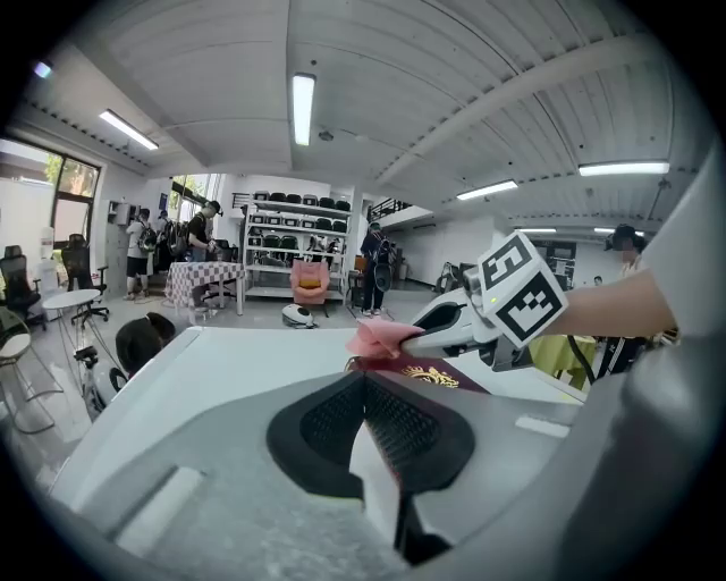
The point at (x=334, y=169) and the book at (x=437, y=377) sit about 4.3 metres from each other.
The point at (x=297, y=198) and the cloth at (x=380, y=336) sit about 3.7 metres from each other.
The point at (x=381, y=335) and the point at (x=224, y=162) sit about 4.8 metres from each other.
The point at (x=389, y=222) and the point at (x=309, y=162) sit about 3.6 metres from each other.
